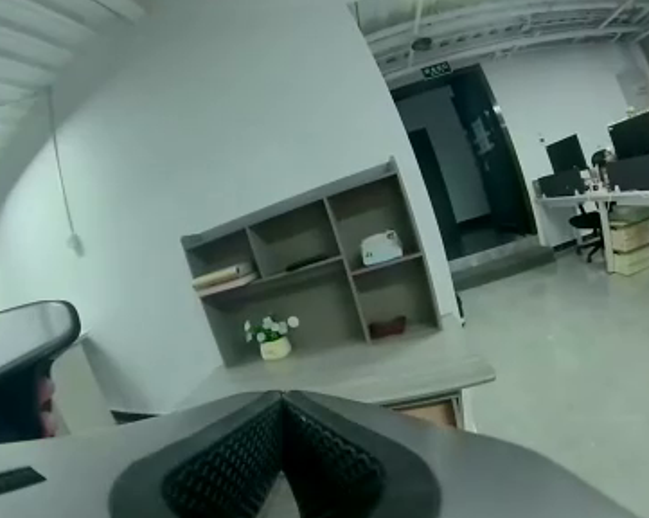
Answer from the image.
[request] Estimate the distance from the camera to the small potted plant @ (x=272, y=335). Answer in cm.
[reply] 100.6 centimetres
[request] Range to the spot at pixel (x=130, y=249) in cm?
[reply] 118.2 centimetres
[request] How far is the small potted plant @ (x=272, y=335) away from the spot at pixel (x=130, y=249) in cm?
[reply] 88.2 centimetres
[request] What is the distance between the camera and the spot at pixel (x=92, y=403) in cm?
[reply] 112.0 centimetres
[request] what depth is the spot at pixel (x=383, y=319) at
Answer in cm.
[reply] 101.2 centimetres
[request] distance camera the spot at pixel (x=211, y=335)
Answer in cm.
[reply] 115.6 centimetres
